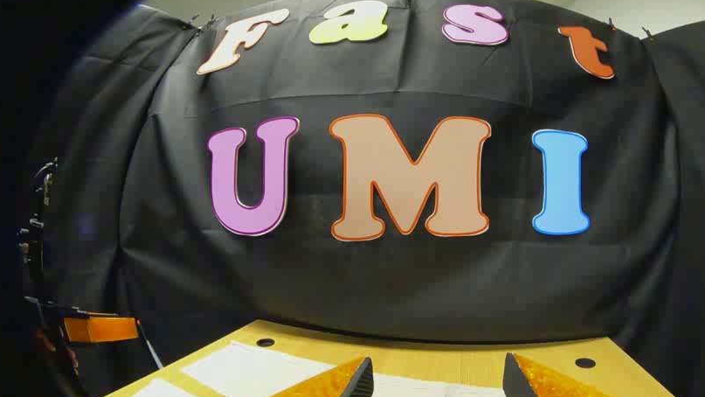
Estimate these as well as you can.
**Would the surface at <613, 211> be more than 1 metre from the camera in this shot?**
No.

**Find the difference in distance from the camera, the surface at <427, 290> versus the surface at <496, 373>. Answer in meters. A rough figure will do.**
0.17 metres.

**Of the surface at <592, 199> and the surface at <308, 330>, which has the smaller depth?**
The surface at <592, 199>.

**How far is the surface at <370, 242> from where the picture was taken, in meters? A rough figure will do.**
0.63 metres.

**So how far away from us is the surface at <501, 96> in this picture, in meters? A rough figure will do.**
0.60 metres.

